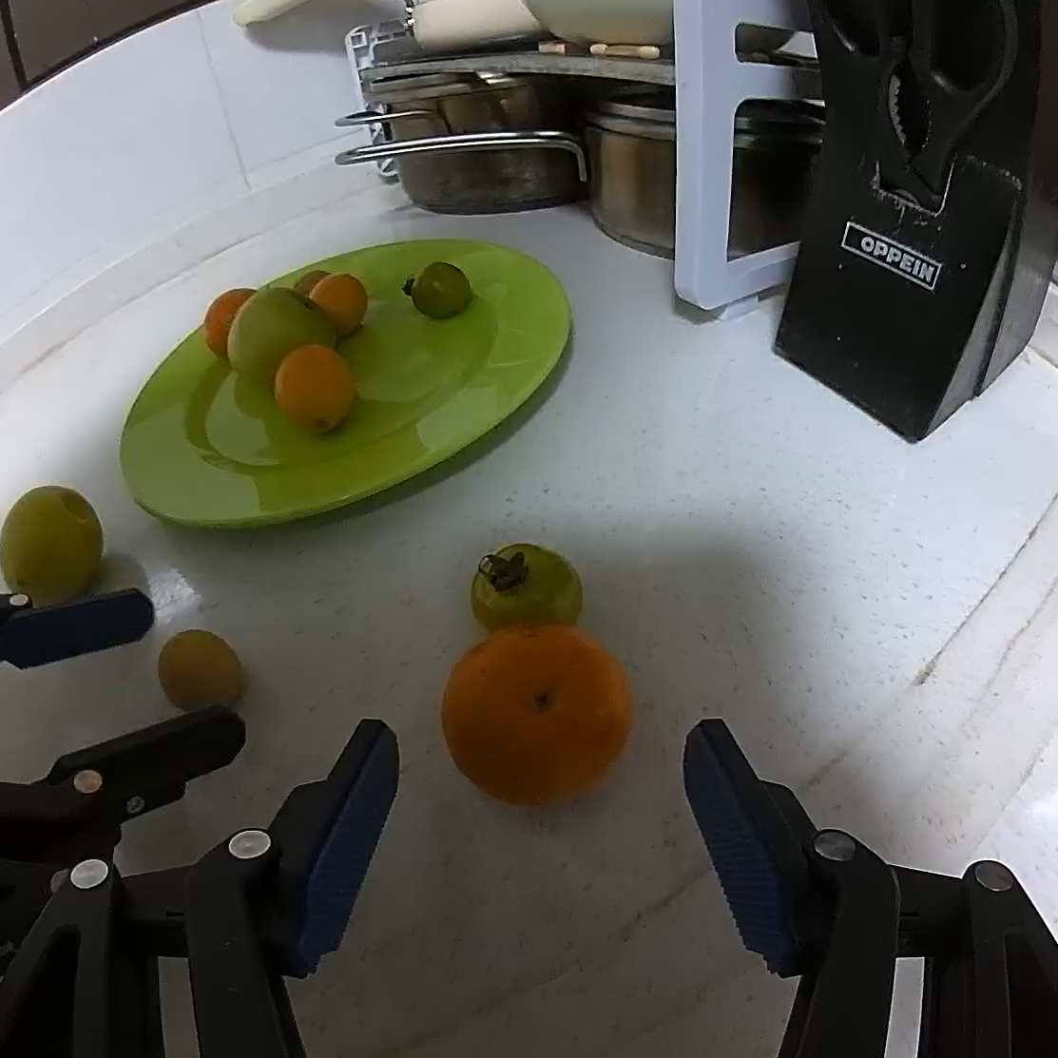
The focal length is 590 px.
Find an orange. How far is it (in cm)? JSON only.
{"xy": [534, 704], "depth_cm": 11.8}
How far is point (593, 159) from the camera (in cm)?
29.2
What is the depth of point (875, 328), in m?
0.187
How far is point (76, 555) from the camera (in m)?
0.177
